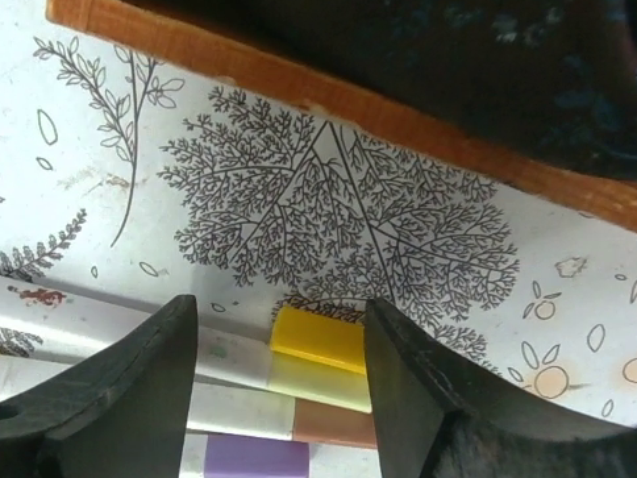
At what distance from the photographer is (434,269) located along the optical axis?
153 millimetres

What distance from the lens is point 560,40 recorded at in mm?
66

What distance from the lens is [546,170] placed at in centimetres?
9.2

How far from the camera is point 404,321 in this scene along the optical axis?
0.393 feet

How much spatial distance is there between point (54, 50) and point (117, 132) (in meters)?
0.023

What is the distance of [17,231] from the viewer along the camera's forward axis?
0.144m

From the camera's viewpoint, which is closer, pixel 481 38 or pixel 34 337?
pixel 481 38

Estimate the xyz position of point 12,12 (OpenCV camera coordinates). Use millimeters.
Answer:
(-69, -51, 124)

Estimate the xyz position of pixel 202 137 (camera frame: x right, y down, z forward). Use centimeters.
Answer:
(-2.8, -2.5, 13.7)

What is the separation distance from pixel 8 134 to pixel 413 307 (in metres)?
0.113

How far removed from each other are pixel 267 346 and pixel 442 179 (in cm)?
6.5

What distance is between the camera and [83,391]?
0.080 meters

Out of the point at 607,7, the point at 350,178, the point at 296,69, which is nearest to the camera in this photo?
the point at 607,7

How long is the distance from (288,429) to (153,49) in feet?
0.374

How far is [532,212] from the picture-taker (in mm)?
148

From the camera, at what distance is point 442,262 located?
0.500ft

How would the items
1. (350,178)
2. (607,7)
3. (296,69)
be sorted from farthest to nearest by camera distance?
(350,178) > (296,69) > (607,7)

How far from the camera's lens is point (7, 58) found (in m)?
0.128

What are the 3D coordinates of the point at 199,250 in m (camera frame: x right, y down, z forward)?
(-0.031, 0.003, 0.148)

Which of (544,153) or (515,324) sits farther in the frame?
(515,324)

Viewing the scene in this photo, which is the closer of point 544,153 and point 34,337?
point 544,153

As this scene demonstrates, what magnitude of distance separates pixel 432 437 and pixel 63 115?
11.0cm

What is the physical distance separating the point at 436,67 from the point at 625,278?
0.111 m
